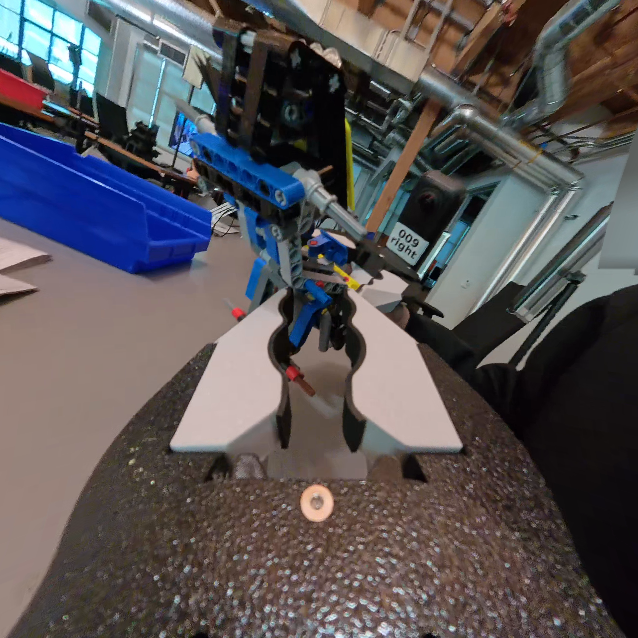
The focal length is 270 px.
**Question:** Which is nearer to us in this shot, the spot at (433, 340) or the spot at (587, 129)?
[A] the spot at (587, 129)
[B] the spot at (433, 340)
**Answer:** [B]

**Question:** Which is nearer to us in this shot, the spot at (346, 193) or the spot at (299, 17)?
[A] the spot at (346, 193)
[B] the spot at (299, 17)
**Answer:** [A]

**Question:** Which is nearer to us in this shot, the spot at (263, 501) or the spot at (565, 30)?
[A] the spot at (263, 501)
[B] the spot at (565, 30)
**Answer:** [A]

**Question:** Depth estimate for the spot at (358, 19), please.
[A] 5.67 metres
[B] 2.74 metres
**Answer:** [B]

**Question:** What distance separates the spot at (587, 129) from the spot at (299, 17)?
[A] 3.30 metres
[B] 6.57 metres
[C] 13.09 metres
**Answer:** [A]

